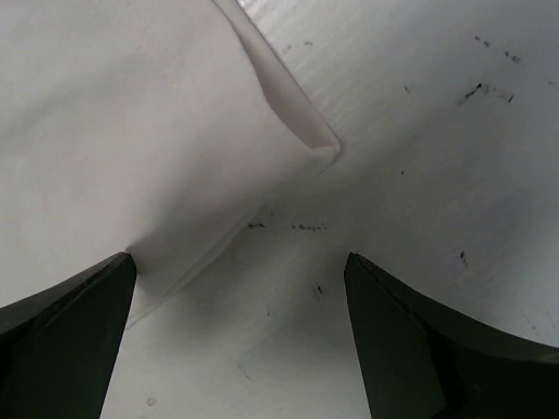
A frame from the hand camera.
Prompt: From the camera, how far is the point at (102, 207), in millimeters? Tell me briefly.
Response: 151 mm from the camera.

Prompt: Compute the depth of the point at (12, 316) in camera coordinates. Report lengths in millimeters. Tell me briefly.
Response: Depth: 85 mm.

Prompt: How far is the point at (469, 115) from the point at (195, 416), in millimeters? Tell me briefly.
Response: About 166 mm.

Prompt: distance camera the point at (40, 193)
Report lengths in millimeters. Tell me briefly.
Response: 151 mm.

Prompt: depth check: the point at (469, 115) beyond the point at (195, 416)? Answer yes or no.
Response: no

